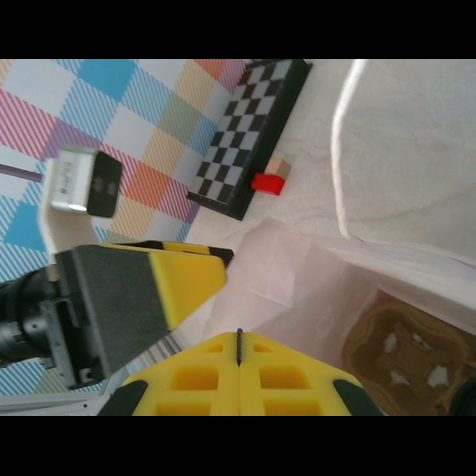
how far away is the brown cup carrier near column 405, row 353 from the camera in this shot Approximately 331 mm.
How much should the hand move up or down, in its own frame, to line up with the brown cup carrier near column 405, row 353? 191 mm down.
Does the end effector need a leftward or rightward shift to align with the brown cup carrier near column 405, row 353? Right.
